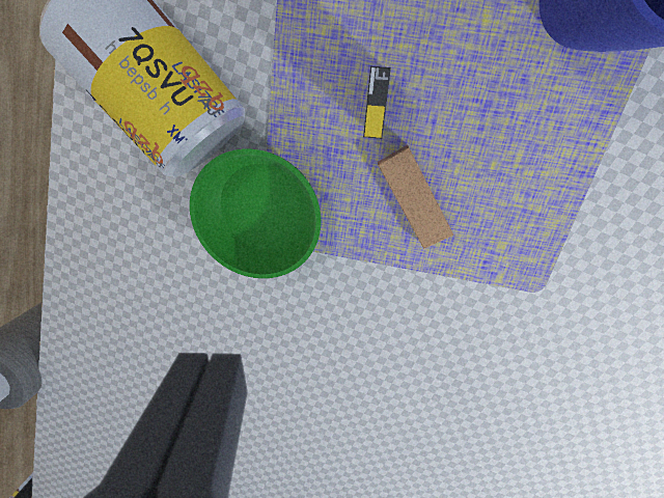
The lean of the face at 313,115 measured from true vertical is 90 degrees.
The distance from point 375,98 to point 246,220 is 16 cm.
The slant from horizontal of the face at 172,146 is 4 degrees.
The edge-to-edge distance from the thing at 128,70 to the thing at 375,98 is 9 cm.
